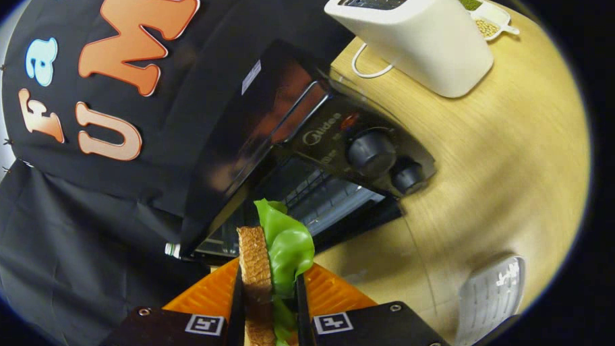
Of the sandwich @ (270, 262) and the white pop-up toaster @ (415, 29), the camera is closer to the sandwich.
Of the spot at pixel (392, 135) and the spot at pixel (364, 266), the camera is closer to the spot at pixel (392, 135).
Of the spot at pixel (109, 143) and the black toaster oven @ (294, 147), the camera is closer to the black toaster oven @ (294, 147).
